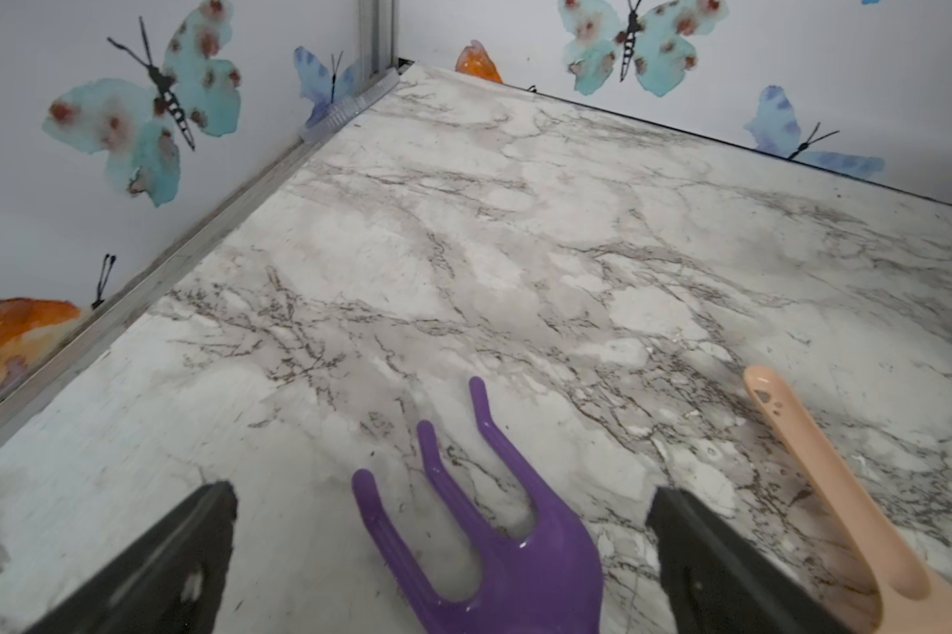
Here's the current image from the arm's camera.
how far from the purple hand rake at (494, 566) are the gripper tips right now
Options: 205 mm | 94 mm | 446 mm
94 mm

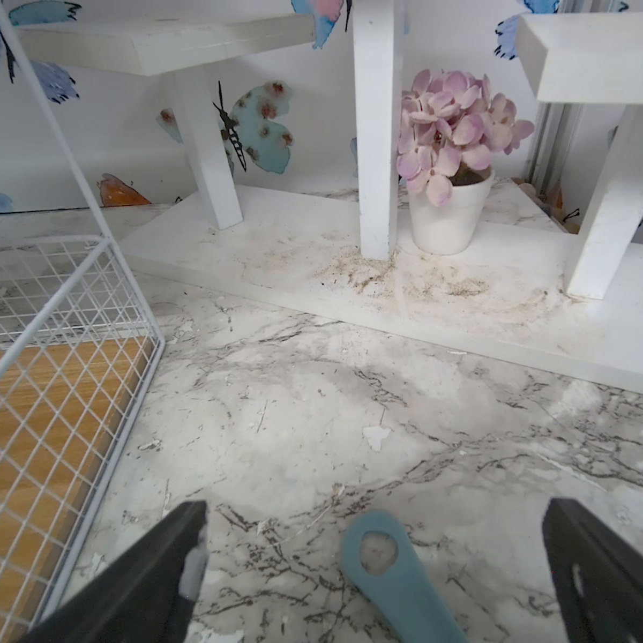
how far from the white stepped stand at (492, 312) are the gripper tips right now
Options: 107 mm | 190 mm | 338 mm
190 mm

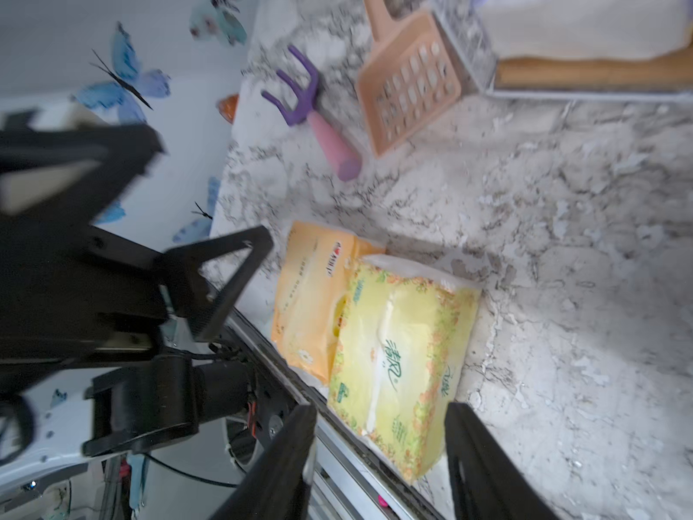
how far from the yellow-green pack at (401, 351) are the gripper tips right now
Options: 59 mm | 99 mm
99 mm

